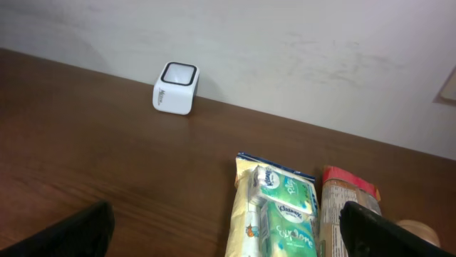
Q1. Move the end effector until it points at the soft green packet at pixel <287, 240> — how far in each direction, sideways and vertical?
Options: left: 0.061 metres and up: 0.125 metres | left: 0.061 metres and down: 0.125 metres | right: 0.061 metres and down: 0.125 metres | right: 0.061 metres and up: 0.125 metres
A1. right: 0.061 metres and down: 0.125 metres

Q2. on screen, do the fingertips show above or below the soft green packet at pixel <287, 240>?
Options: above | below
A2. above

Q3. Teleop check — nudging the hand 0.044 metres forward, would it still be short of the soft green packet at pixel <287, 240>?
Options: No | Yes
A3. Yes

